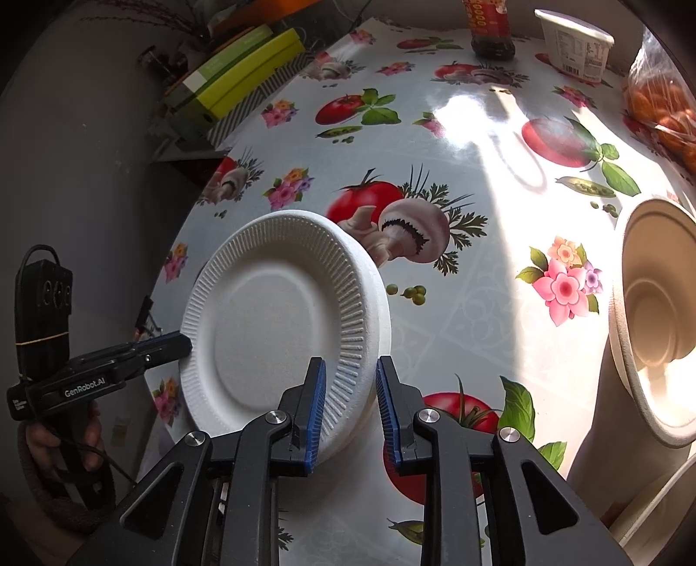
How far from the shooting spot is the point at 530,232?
13.9 cm

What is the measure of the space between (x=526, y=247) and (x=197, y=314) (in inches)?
9.74

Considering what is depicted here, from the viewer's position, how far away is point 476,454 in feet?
0.210

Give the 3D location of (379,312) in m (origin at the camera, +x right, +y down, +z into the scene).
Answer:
(0.016, 0.008, 0.129)

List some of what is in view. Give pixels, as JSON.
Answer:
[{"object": "red-labelled bottle", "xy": [489, 26]}, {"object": "white tub", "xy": [573, 44]}]

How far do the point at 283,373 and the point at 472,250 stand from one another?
13.7 centimetres

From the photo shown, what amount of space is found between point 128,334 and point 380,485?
1243 millimetres

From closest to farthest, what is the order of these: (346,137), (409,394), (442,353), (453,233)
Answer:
1. (409,394)
2. (442,353)
3. (453,233)
4. (346,137)

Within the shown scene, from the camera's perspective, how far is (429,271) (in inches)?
6.25

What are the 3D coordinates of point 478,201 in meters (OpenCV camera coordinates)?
(0.090, -0.065, 0.161)

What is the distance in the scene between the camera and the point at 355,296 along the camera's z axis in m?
0.132

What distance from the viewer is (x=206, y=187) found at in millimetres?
306

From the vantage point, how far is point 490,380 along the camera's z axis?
4.85 inches

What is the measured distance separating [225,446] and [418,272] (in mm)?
139

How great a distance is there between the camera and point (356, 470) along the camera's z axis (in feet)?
0.434

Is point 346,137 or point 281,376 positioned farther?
point 346,137

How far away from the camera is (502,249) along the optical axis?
144mm

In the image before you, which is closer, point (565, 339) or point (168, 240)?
point (565, 339)
